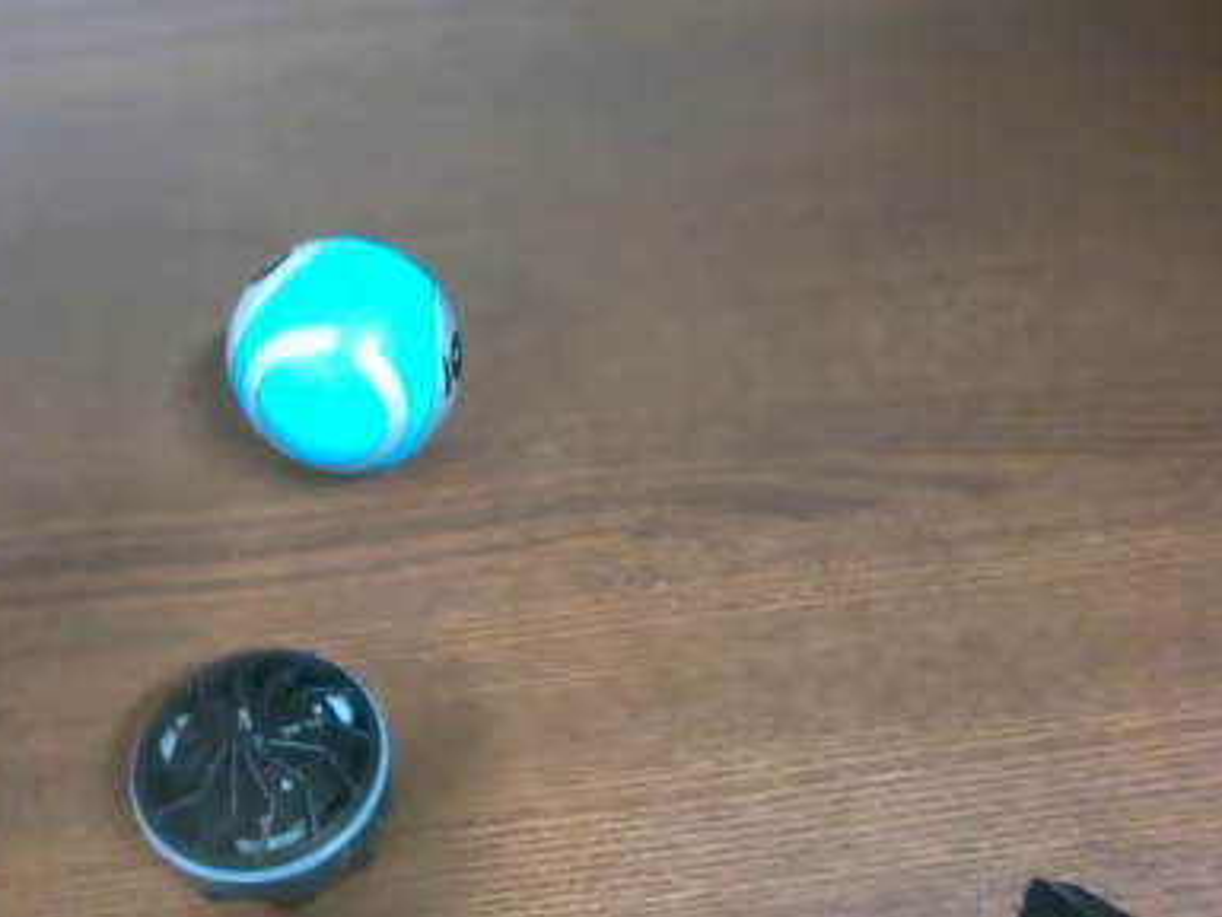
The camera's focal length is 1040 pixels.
Prompt: Estimate the blue ball's real width, not how big it looks in the image. Report lengths in centimeters. Digits only.
Response: 5.7

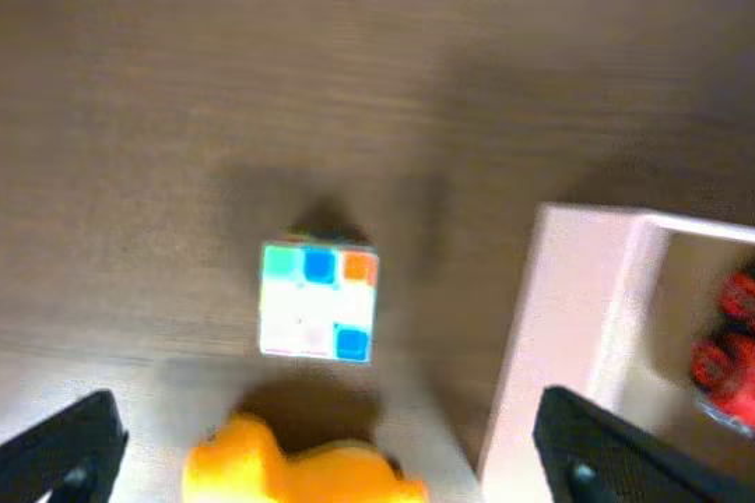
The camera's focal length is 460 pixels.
Prompt: Estimate the colourful puzzle cube's real width, not how big it looks in the image. Report lengths in centimeters. Digits only.
Response: 5.6

